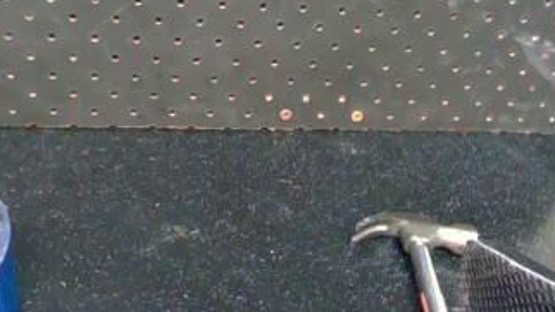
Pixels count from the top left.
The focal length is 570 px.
Distance between end-effector fingertips and the hammer located at (430,269)? A rough figure will do. 227 mm.
